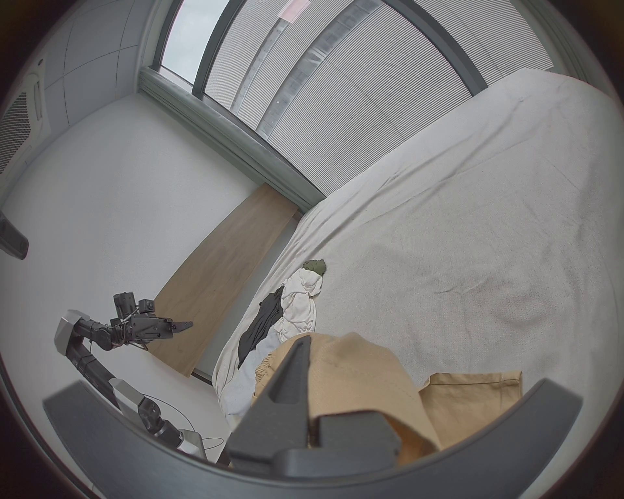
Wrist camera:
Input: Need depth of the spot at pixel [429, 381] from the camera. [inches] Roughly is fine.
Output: 6 inches
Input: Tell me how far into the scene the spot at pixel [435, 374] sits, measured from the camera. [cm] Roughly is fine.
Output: 15 centimetres
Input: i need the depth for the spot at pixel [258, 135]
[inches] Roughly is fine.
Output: 49 inches
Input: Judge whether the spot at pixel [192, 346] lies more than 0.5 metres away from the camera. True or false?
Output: True
